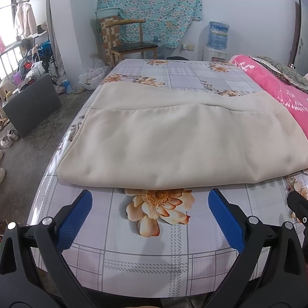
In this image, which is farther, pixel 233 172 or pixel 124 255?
pixel 233 172

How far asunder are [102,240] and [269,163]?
0.27 m

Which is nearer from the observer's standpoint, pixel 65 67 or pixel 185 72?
pixel 185 72

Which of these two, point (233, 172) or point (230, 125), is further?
point (230, 125)

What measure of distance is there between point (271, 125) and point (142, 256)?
0.33 metres

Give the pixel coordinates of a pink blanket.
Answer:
(291, 99)

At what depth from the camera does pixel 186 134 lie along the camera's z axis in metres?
0.21

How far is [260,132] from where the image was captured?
22.1cm

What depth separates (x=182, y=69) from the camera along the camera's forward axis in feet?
1.59

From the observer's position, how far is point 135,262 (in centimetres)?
13.7

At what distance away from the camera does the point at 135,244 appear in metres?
0.15

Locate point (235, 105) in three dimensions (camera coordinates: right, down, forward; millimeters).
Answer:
(184, -107, 276)

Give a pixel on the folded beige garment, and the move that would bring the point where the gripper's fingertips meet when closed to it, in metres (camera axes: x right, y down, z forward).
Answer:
(182, 144), offset (0.045, -0.045, 0.077)

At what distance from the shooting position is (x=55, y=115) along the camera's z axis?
3.777 feet

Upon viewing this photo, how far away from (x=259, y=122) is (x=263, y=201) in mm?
158

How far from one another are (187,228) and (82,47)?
1860mm

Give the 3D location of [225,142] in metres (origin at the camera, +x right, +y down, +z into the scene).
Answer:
(0.107, -0.017, 0.199)

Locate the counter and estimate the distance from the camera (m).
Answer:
[149,258], 0.140 m

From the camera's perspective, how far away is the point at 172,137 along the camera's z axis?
0.709 feet

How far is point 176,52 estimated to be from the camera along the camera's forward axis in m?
1.60
